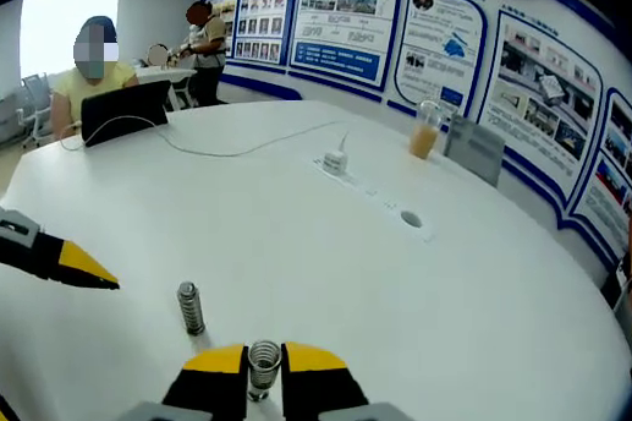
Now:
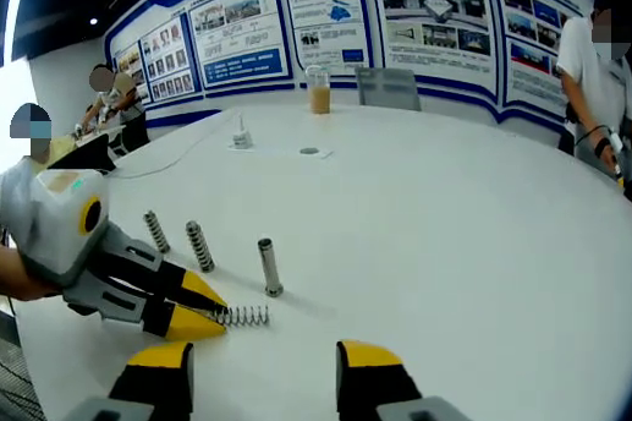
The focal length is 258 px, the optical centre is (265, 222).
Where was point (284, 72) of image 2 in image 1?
[376, 82]
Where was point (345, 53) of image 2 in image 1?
[444, 90]
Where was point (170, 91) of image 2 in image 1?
[254, 53]
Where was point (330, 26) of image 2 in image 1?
[440, 57]
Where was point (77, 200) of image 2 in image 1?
moved
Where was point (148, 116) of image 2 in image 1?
[225, 70]
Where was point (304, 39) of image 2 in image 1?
[410, 59]
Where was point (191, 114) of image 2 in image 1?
[267, 84]
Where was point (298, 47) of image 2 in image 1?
[401, 63]
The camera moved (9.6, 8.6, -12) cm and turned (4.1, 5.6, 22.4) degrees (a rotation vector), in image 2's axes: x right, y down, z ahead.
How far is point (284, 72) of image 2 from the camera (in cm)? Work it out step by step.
In image 1: (376, 82)
Lens distortion: too large to triangulate
Depth ≈ 210.0 cm
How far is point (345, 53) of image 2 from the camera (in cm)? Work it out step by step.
In image 1: (444, 90)
Lens distortion: too large to triangulate
Depth ≈ 170.2 cm
